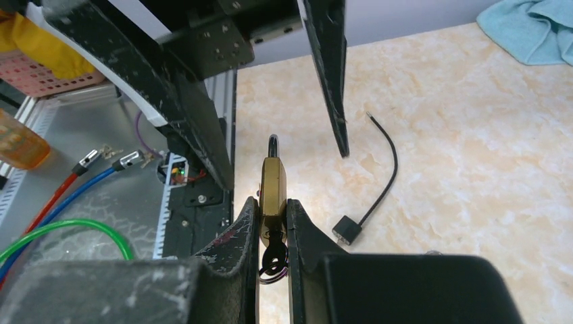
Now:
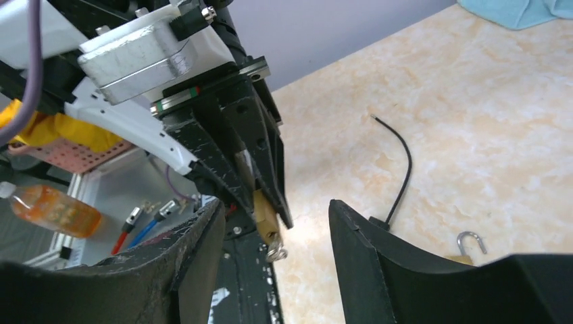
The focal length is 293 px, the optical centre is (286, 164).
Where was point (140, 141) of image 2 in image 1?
[114, 80]
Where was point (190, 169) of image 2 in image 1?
[165, 123]
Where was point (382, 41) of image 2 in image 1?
[394, 40]
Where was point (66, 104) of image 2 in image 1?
[30, 4]
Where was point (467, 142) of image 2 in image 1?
[455, 162]
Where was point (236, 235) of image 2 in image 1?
[200, 203]
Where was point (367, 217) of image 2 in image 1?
[340, 215]
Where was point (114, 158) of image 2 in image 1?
[79, 90]
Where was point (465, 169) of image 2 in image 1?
[447, 189]
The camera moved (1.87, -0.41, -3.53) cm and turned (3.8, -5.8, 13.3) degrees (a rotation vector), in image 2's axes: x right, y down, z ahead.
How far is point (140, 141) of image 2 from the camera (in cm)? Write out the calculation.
Match in image 1: (114, 80)
Lens distortion: small
Corrected for the turn = (114, 80) rotated by (-3.8, 5.8, -13.3) degrees = (142, 140)
Parallax in x = 142 - 140 = 2 px, too small to triangulate
Estimated depth ≈ 45.9 cm
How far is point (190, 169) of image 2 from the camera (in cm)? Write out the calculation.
Match in image 1: (165, 123)
Lens distortion: small
Corrected for the turn = (165, 123) rotated by (-3.8, 5.8, -13.3) degrees = (195, 168)
Parallax in x = 195 - 190 = 5 px, too small to triangulate
Estimated depth ≈ 48.3 cm
